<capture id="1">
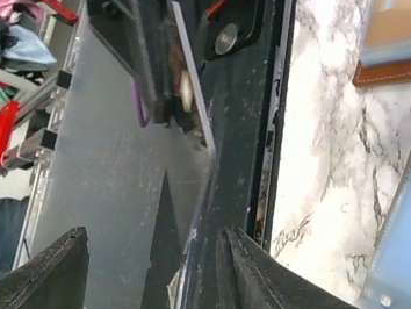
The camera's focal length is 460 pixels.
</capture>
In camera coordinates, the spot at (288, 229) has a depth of 12 in.
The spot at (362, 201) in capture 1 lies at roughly 10 in from the camera.
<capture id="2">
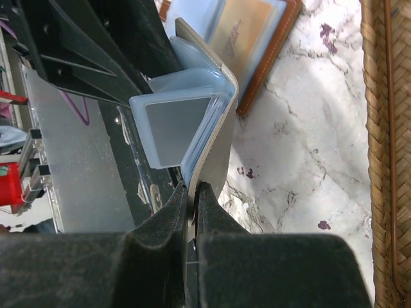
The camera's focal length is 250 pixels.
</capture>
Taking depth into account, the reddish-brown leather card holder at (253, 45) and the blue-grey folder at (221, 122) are 4 in apart.
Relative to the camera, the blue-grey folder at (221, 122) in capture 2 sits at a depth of 6 in.
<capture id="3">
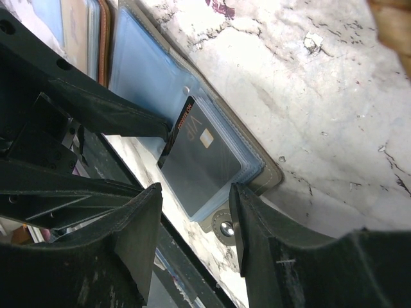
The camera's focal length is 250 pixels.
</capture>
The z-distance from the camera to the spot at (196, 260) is 10 in.
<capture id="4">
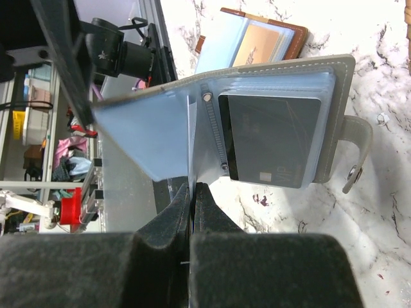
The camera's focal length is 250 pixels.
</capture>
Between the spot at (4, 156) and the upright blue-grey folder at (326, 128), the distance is 95 in.
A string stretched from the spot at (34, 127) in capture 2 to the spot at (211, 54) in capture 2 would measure 33 in.
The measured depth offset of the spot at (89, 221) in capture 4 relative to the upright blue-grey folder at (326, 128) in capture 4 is 33 in.
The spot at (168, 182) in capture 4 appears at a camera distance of 16 in.
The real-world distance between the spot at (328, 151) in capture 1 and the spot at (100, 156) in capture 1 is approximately 15 in.
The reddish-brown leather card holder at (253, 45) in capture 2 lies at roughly 9 in from the camera.
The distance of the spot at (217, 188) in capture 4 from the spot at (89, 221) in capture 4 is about 34 in.
